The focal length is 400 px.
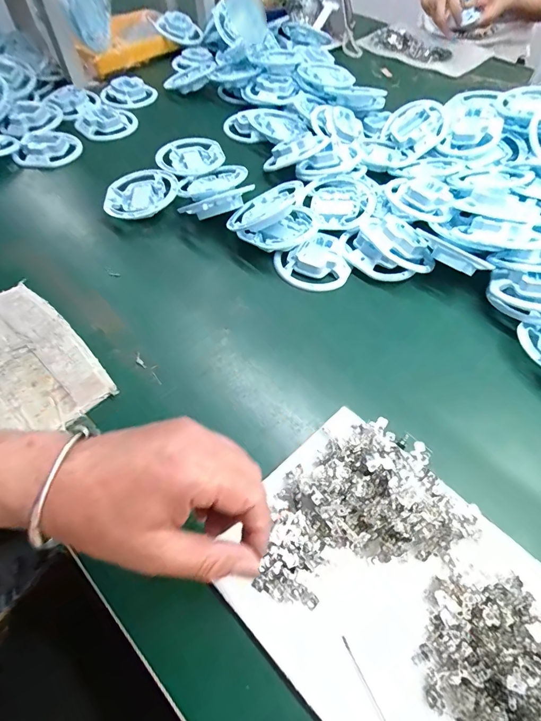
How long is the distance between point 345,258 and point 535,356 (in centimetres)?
23.6

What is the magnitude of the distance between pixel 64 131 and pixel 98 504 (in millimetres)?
784

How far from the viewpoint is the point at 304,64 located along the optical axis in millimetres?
761

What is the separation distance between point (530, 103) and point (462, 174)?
198 millimetres

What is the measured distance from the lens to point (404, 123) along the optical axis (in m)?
0.652

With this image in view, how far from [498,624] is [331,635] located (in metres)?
0.115

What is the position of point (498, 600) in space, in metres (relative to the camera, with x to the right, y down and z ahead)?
(0.165, 0.174, 0.288)

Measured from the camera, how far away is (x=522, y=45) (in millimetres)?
1157

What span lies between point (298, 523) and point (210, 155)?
0.569 metres

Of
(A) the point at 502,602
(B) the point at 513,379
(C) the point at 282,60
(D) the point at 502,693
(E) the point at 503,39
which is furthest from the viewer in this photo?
(E) the point at 503,39

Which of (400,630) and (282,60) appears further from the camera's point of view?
(282,60)

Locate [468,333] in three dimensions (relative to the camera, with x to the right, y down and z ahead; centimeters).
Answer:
(23.0, -3.2, 46.2)

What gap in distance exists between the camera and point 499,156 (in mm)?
613

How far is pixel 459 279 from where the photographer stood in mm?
497

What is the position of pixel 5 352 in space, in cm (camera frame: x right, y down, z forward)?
(-28.1, -0.9, 42.0)

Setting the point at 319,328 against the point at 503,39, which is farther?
the point at 503,39

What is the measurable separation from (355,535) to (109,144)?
77.8 centimetres

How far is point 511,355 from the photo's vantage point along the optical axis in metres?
0.441

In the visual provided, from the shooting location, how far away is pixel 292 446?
0.359m

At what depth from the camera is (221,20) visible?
0.820 m

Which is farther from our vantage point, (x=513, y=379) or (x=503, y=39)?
(x=503, y=39)

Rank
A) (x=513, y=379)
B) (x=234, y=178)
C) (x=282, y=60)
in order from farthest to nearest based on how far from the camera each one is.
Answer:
(x=282, y=60) > (x=234, y=178) > (x=513, y=379)

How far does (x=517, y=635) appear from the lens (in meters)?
0.272
